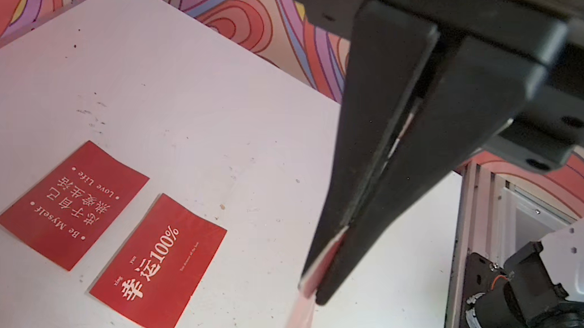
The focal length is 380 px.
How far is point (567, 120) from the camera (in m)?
0.118
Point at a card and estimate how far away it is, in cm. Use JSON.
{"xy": [148, 282], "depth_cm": 41.6}
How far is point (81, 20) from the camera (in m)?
0.617
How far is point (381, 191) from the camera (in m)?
0.114
